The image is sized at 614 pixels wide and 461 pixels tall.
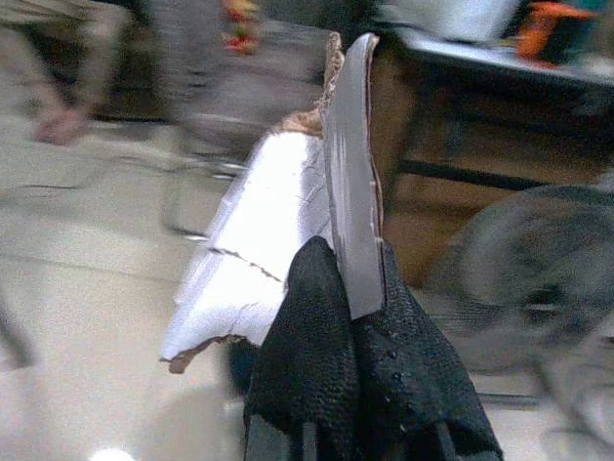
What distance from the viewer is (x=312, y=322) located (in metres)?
0.063

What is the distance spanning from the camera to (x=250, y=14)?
1.286 m

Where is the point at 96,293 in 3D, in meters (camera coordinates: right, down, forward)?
(-0.511, 0.152, 0.954)

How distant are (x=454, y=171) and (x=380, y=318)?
766mm

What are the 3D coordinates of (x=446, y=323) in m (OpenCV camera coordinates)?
(0.270, 0.180, 0.761)

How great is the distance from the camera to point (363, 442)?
0.058m

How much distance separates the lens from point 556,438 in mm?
876

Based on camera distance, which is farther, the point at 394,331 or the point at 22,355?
the point at 22,355

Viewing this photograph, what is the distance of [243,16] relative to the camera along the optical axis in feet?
4.110

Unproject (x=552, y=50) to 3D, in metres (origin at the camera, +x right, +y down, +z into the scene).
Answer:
(0.391, -0.287, 0.621)

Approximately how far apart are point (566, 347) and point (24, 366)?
3.706 ft

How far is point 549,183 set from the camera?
880 mm

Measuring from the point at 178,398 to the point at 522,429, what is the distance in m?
0.763

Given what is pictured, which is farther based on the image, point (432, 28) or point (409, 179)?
point (409, 179)

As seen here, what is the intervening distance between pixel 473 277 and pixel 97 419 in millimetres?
766

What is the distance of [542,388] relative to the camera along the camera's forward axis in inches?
37.73

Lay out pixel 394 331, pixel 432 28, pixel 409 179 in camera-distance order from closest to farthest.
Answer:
pixel 394 331 < pixel 432 28 < pixel 409 179

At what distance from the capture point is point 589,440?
0.882 metres

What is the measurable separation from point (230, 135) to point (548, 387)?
98.2 cm

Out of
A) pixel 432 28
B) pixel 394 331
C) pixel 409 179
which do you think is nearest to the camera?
pixel 394 331

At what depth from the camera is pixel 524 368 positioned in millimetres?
987
